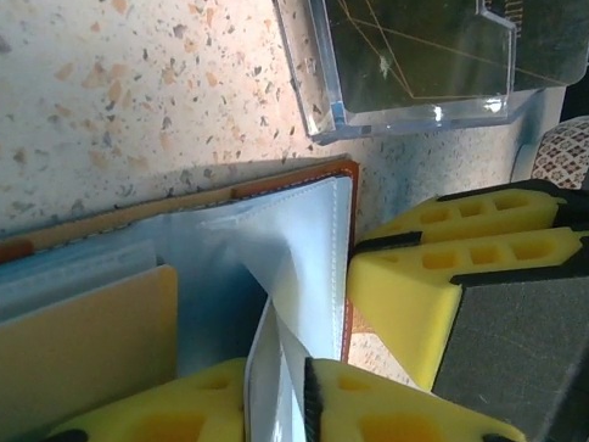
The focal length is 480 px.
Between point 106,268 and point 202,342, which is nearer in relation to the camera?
point 106,268

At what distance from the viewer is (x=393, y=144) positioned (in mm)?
172

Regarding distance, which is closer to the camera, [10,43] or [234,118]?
[10,43]

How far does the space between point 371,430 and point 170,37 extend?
0.239 ft

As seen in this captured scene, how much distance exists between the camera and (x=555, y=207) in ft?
0.471

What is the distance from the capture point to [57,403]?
6.7 centimetres

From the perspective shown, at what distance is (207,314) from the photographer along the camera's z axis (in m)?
0.100

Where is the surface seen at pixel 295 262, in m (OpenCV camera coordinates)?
(0.000, 0.011, 0.124)

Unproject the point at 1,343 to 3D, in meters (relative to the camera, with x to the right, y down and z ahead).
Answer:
(-0.037, 0.016, 0.059)

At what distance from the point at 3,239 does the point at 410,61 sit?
0.089m

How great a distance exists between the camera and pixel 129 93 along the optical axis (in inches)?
3.12

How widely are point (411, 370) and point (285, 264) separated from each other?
0.051 m

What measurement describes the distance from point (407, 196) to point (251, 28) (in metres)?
0.113

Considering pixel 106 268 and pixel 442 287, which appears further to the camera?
pixel 442 287

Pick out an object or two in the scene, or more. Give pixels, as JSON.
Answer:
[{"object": "thin silver-grey credit card", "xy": [275, 410]}, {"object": "clear tray", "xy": [424, 27]}]

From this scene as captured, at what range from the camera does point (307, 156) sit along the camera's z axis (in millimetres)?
128

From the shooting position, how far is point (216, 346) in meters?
0.104

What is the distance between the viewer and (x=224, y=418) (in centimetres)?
6.6
